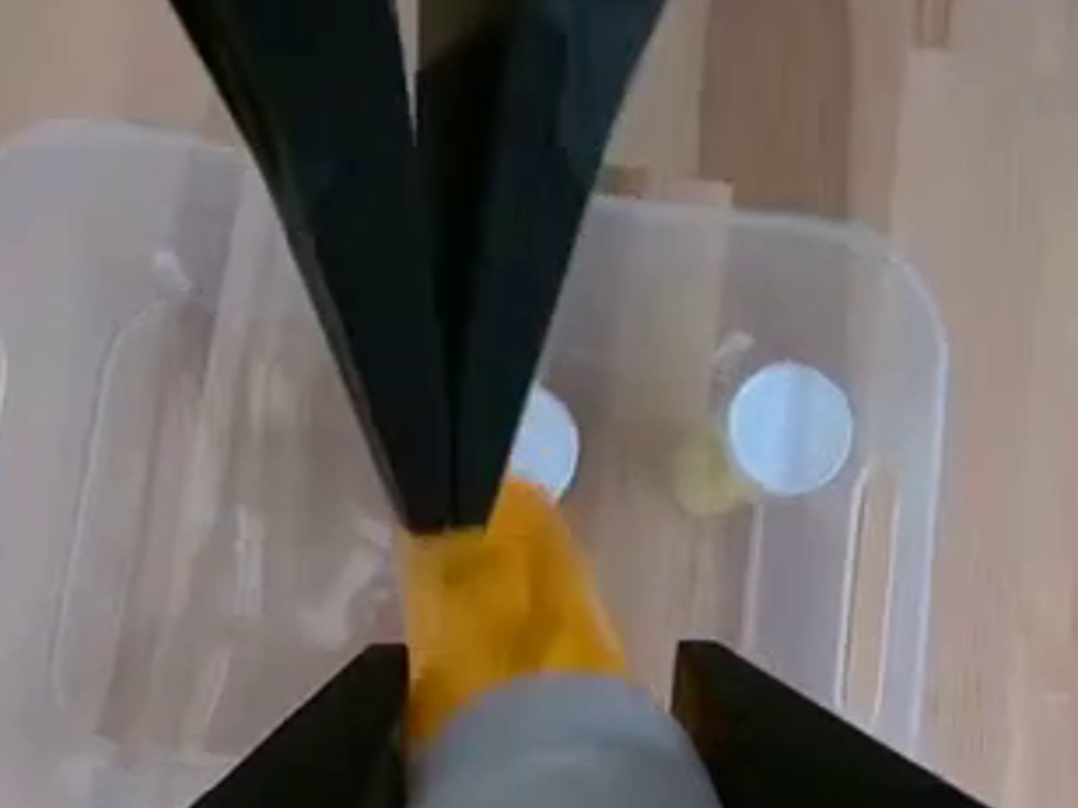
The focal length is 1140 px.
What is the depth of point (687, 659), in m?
0.103
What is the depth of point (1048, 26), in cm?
31.1
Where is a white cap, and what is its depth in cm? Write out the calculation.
Pixel: (789, 424)
Edge pixels: (789, 362), (789, 494)
Size in the image = 494 - 362 = 132 px
Physical size ≈ 2.7 cm
Distance = focal length · physical size / size in the image = 1140 · 2.7 / 132 = 23.3 cm
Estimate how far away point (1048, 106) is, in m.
0.308
